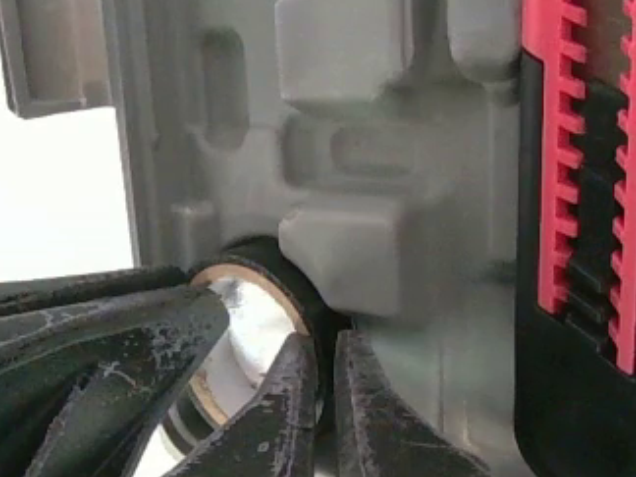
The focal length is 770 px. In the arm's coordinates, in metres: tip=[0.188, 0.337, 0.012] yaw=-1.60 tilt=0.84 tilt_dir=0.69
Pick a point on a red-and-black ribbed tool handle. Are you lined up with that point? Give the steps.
Red-and-black ribbed tool handle: pixel (605, 142)
Where the gripper would land, going straight down: (326, 345)
Error right in the image ≈ 0.051 m
Error up in the image ≈ 0.045 m
Image right, in the arm's axes = (cos(yaw), sin(yaw)) = (cos(-1.60), sin(-1.60)) = (-0.029, -1.000)
Image up, in the arm's axes = (-sin(yaw), cos(yaw)) = (1.000, -0.029)
Move = error right · image right + error up · image up = 0.051 · (-0.029, -1.000) + 0.045 · (1.000, -0.029) = (0.044, -0.052) m
Goal = tip + move = (0.188, 0.337) + (0.044, -0.052) = (0.232, 0.285) m
Length of the move = √(0.044² + (-0.052)²) = 0.068 m
Lined up (within 0.02 m)? 0.068 ≥ 0.02, so no
